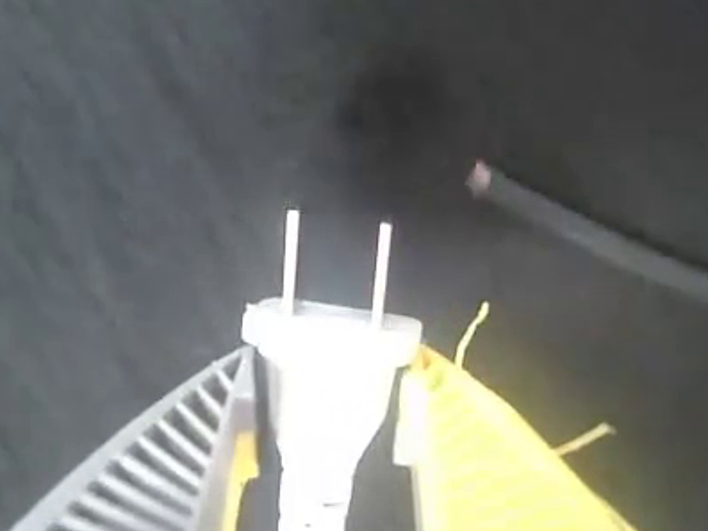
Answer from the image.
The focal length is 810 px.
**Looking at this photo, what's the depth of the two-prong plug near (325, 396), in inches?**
The camera sees the two-prong plug near (325, 396) at a depth of 4.7 inches.

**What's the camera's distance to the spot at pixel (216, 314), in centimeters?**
Along the camera's viewing axis, the spot at pixel (216, 314) is 15.2 centimeters out.

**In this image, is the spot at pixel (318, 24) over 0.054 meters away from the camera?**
Yes

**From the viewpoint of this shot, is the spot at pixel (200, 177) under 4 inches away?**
No

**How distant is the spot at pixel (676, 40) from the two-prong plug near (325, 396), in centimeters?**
A straight line from the two-prong plug near (325, 396) to the spot at pixel (676, 40) would be 7.8 centimeters long.

